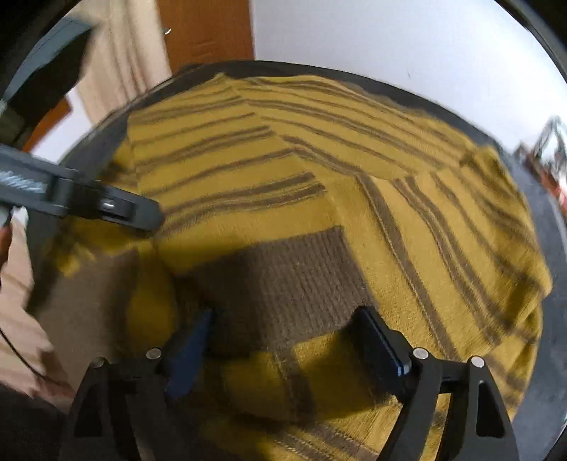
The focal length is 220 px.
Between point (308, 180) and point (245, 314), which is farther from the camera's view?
point (308, 180)

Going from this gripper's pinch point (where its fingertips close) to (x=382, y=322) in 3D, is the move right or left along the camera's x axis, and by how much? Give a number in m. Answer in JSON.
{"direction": "right", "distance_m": 0.043}

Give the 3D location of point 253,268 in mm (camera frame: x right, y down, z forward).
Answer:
(-18, 13, 119)

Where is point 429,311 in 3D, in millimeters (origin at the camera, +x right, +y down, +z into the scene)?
(86, 41, 106)

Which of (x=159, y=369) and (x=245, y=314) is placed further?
(x=245, y=314)

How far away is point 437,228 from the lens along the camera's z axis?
0.136 meters

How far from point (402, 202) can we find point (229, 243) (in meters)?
0.127

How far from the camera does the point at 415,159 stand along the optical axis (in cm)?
19.1

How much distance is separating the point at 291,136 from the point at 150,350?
21.3 cm

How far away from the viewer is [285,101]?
0.852 ft

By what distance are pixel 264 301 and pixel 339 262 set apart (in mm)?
47

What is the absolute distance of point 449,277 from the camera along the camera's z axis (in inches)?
4.59

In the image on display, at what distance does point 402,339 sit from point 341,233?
74 millimetres

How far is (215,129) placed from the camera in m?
0.211

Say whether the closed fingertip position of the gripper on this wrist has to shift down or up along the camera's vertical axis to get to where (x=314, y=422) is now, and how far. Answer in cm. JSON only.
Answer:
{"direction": "down", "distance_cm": 5.2}

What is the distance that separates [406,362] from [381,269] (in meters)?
0.065

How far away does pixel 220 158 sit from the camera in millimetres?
181

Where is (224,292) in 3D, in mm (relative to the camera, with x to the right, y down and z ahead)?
(-33, 26, 112)

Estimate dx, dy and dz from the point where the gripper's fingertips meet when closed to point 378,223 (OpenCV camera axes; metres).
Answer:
(0.060, -0.051, 0.007)

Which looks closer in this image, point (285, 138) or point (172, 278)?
point (172, 278)

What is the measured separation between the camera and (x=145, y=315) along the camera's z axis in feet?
0.343

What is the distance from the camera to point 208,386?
9.0 cm

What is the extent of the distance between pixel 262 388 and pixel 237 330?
0.107 feet

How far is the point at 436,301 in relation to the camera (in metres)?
0.109

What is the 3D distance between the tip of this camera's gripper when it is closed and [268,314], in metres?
0.025

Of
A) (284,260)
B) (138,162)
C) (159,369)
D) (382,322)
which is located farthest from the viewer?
(138,162)

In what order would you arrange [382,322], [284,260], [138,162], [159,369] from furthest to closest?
[138,162] > [284,260] > [382,322] > [159,369]
